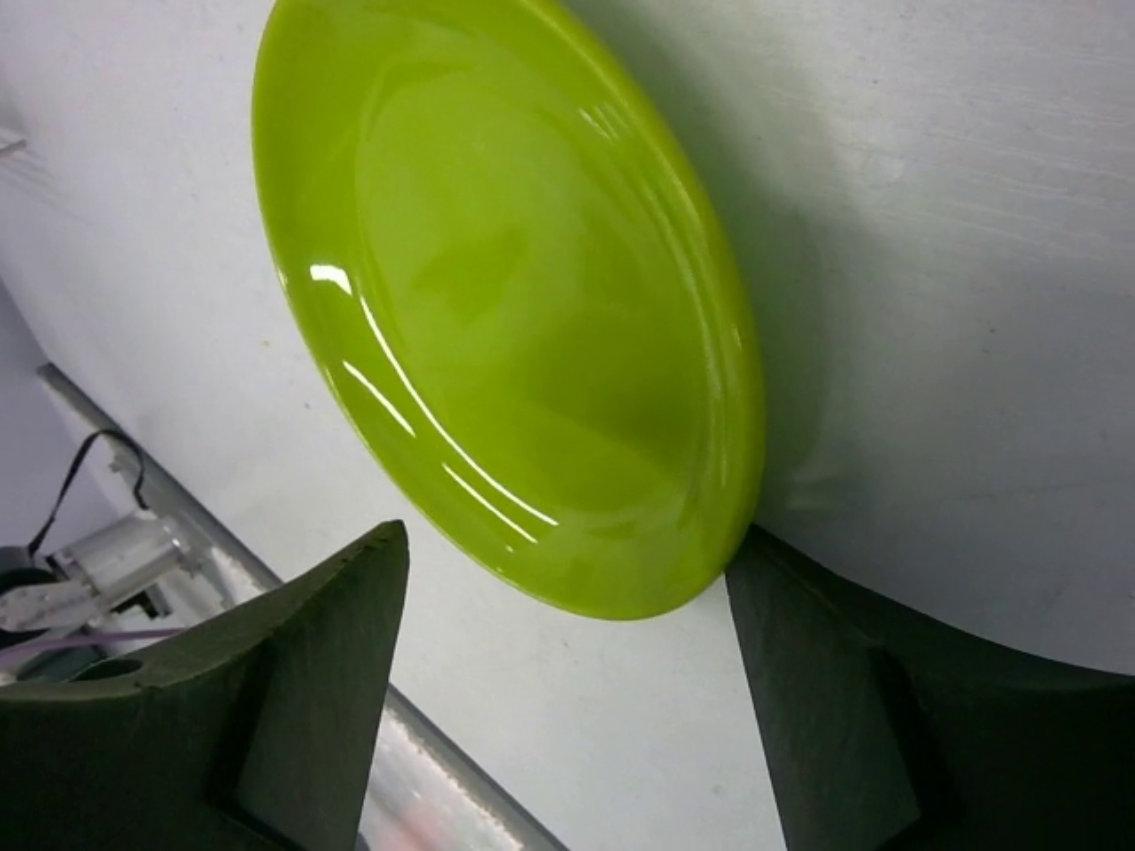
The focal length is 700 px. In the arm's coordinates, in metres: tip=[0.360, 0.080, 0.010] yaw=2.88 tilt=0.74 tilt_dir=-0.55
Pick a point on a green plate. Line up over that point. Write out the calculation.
Green plate: pixel (515, 320)
Going straight down, the gripper lands at: (623, 492)
Offset right in the picture: about -0.033 m
Offset up in the picture: about 0.033 m
Picture right, in the arm's axes = (cos(yaw), sin(yaw)) = (cos(2.88), sin(2.88)) = (-0.966, 0.259)
Picture up, in the arm's axes = (-sin(yaw), cos(yaw)) = (-0.259, -0.966)
Move = offset right * picture right + offset up * picture up = -0.033 * (-0.966, 0.259) + 0.033 * (-0.259, -0.966) = (0.023, -0.040) m
Goal = tip + move = (0.360, 0.080) + (0.023, -0.040) = (0.383, 0.040) m
Distance to move = sqrt(0.023^2 + (-0.040)^2) = 0.046 m
Already lined up (within 0.02 m)? 0.046 >= 0.02, so no
